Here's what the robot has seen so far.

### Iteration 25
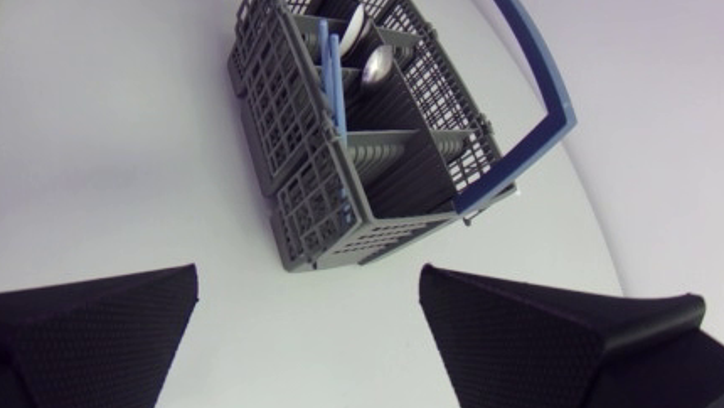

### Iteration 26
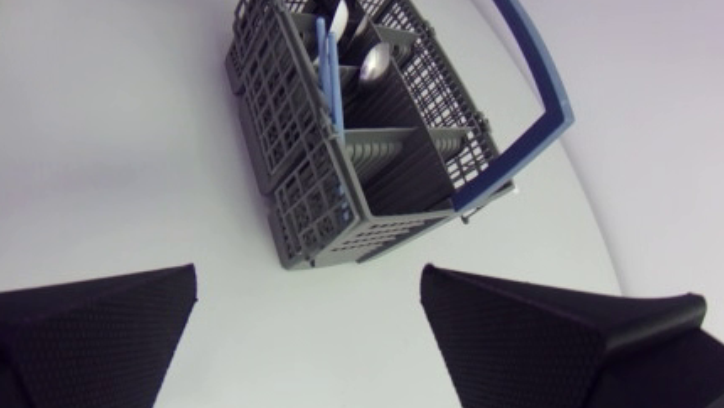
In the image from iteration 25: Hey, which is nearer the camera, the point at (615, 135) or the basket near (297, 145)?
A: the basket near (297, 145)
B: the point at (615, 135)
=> A: the basket near (297, 145)
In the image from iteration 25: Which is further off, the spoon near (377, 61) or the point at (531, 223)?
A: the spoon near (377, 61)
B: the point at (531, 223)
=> B: the point at (531, 223)
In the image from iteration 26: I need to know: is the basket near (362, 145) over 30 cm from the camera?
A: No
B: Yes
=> A: No
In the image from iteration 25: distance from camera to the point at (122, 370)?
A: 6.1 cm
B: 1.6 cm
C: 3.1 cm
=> A: 6.1 cm
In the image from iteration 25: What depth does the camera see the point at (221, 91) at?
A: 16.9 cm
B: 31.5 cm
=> B: 31.5 cm
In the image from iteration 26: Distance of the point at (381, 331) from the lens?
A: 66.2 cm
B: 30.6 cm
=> B: 30.6 cm
